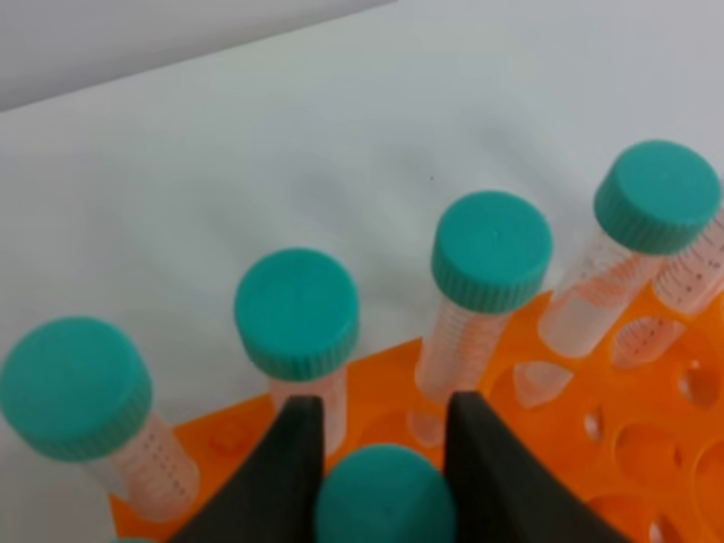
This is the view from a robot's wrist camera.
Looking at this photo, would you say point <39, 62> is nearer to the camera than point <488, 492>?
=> no
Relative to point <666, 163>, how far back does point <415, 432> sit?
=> I'd say 4.5 centimetres.
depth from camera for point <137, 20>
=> Looks like 26.8 centimetres.
